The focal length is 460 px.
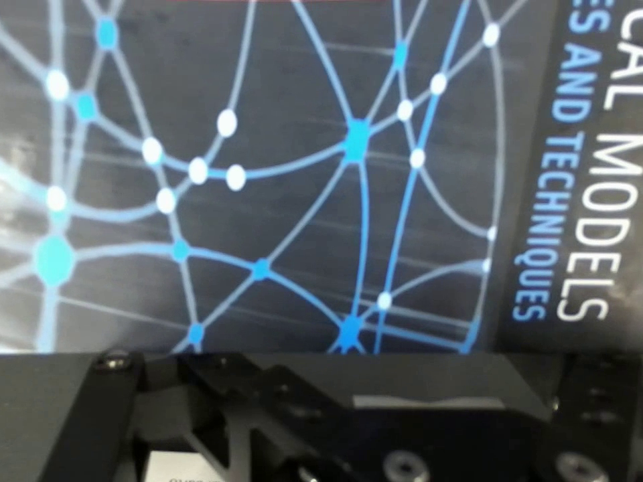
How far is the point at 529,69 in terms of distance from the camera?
9.3cm

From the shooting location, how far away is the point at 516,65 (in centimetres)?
9.2

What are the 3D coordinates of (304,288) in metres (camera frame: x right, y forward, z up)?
(-0.004, 0.103, -0.011)

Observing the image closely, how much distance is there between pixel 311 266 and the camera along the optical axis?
0.101m

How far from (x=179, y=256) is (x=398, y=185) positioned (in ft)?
0.162

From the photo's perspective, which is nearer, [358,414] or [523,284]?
[358,414]

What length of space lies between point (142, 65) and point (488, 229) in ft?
0.258

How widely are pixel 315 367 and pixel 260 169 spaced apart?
3.88 inches

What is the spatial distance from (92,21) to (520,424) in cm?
10.8

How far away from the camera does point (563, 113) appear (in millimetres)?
96

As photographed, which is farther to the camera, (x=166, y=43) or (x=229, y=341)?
(x=229, y=341)

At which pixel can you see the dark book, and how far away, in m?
[270,201], 0.096 m

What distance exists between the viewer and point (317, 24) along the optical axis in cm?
8.6

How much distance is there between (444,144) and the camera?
0.096m

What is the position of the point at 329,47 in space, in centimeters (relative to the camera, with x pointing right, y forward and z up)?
(0.1, 8.8, 3.7)

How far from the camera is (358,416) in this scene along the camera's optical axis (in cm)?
8.6

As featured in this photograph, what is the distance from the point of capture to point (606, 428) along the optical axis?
8.5cm
